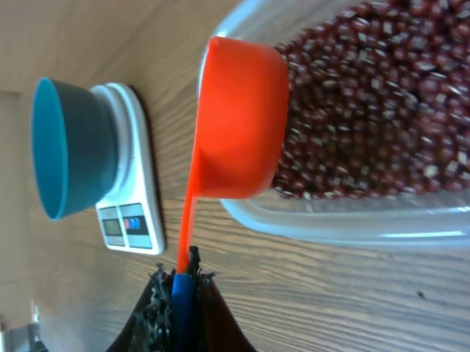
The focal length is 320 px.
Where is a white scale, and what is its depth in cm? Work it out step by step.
Pixel: (128, 213)
Opposite edges: (109, 84), (134, 252)
Size in the image = sqrt((134 - 109)^2 + (252 - 84)^2) = 170 px
Physical size: about 21.0 cm
Distance = focal length * physical size / size in the image = 320 * 21.0 / 170 = 39.5 cm
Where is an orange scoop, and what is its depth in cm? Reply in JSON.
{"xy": [244, 96], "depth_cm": 10.8}
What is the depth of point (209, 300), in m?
0.073
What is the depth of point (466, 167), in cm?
12.4
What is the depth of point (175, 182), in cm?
35.0
